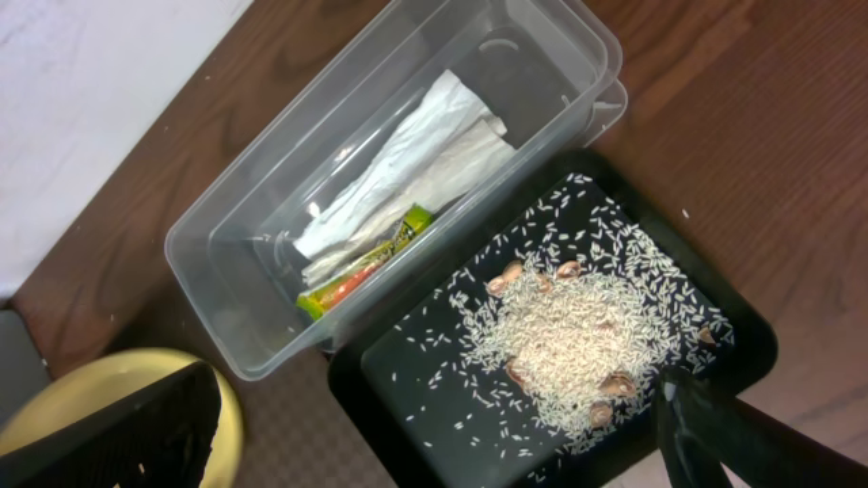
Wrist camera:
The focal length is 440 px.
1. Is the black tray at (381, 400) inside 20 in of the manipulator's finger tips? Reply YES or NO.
YES
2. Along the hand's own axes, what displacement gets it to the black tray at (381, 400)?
1.7 in left; 8.2 in down; 8.4 in forward
